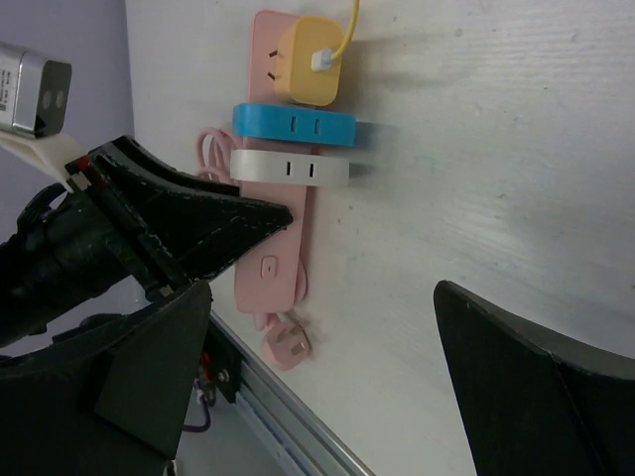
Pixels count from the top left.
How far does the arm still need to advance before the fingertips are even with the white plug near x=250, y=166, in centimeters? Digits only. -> 8.0
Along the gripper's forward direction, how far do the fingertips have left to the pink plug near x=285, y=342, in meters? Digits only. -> 0.056
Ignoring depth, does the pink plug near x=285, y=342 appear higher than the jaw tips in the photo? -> No.
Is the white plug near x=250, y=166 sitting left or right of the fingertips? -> left
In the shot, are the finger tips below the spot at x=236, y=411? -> No.
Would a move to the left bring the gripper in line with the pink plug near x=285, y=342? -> Yes.
